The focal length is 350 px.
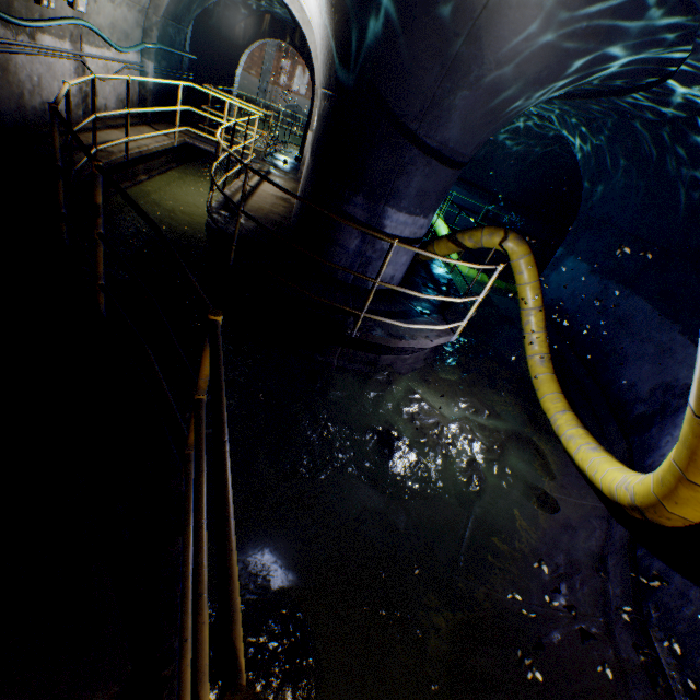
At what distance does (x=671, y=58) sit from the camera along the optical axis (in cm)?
378

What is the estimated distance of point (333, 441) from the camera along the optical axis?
4.03 meters

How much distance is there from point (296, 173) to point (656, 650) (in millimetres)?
12084

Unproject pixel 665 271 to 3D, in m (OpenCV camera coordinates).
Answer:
(5.80, -1.44, 6.44)

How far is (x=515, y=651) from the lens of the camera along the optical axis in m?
2.92

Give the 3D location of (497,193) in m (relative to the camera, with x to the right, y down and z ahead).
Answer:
(5.42, -5.78, 12.90)

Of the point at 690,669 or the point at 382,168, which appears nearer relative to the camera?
the point at 690,669

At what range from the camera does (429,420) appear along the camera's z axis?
15.2 ft

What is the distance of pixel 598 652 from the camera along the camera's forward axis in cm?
291

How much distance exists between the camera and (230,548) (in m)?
0.86

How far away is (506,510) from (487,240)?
15.3 ft

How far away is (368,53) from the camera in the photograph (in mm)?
3982

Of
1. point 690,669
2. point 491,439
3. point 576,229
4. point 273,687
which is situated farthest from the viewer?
point 576,229

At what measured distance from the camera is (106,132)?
717 centimetres

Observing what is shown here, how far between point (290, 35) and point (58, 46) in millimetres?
10731

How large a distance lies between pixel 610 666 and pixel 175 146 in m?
11.5

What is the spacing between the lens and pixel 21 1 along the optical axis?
5160mm

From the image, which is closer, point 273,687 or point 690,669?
point 273,687

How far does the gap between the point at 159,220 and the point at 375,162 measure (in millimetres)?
4949

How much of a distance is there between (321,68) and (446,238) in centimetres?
357

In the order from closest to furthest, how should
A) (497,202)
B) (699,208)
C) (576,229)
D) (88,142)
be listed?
(699,208)
(88,142)
(576,229)
(497,202)

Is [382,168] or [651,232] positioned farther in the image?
[651,232]

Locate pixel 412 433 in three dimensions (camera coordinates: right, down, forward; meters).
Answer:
(0.82, 1.09, 4.54)
